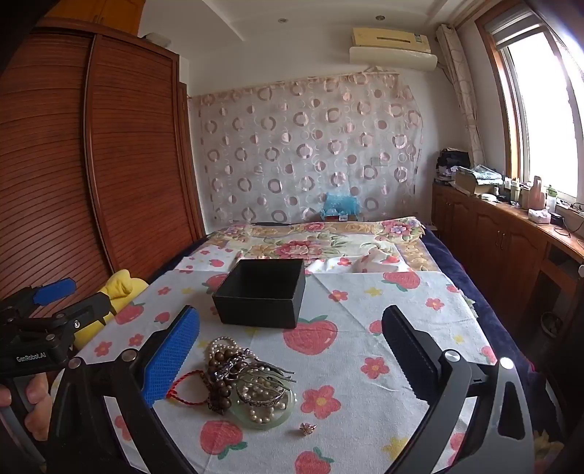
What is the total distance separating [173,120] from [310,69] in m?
1.441

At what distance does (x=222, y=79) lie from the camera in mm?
1844

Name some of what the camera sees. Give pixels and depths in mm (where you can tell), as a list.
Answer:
- small ring (307, 427)
- yellow plush toy (123, 290): 574 mm
- red cord bracelet (186, 387)
- strawberry-print cloth (365, 314): 334 mm
- open black box (262, 294)

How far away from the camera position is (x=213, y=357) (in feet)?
0.901

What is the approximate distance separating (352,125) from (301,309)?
202.0 centimetres

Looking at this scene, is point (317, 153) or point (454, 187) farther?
point (317, 153)

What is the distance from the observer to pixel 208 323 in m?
0.349

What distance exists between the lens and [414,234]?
1231 millimetres

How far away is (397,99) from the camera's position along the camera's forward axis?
1642 mm

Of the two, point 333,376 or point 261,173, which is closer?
point 333,376

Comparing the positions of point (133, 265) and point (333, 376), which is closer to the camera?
point (333, 376)

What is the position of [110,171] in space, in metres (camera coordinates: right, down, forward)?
(-0.818, -0.338, 0.733)

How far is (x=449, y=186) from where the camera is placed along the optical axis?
1.639m

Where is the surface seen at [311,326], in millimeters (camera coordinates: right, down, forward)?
(30, 123, 326)

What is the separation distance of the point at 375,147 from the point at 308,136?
653mm

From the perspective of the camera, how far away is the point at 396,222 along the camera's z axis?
139.0cm

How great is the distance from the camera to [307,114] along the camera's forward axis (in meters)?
1.880

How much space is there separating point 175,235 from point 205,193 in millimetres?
1212
